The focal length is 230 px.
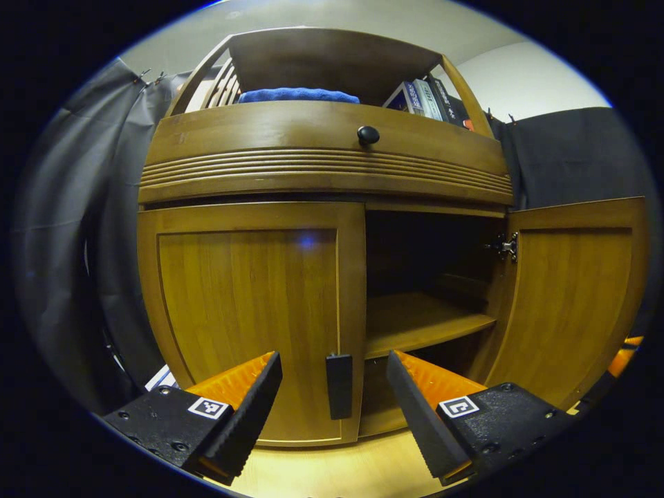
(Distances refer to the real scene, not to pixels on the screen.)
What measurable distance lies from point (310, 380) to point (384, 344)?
0.116 m

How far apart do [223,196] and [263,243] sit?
0.249 feet

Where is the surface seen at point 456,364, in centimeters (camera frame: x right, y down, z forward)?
(30.4, 32.2, 41.0)

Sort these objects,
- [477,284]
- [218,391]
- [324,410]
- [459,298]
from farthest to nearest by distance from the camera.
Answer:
1. [459,298]
2. [477,284]
3. [324,410]
4. [218,391]

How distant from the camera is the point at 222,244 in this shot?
0.217 meters

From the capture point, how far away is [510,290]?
0.898 feet

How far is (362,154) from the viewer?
23.8cm

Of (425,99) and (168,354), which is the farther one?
(425,99)

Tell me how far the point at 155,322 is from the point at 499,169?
0.576 meters

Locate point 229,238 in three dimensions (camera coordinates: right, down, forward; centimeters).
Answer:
(-10.9, -1.2, 21.8)

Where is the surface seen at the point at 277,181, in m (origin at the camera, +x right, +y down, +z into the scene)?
(-0.058, -0.081, 0.220)

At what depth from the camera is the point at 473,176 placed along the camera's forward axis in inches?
10.44

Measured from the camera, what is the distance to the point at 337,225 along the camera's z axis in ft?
0.785

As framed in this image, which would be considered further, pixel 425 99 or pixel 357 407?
pixel 425 99

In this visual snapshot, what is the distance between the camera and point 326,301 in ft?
0.807

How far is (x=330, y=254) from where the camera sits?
24.3 cm

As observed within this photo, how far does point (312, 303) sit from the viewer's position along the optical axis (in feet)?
0.795

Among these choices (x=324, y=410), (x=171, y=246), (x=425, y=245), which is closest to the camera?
(x=171, y=246)

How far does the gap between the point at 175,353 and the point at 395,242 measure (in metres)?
0.572

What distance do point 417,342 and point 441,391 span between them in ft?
0.688

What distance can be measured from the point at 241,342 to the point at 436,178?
0.337 metres

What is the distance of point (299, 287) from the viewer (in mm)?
238

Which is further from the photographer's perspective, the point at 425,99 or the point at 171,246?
the point at 425,99
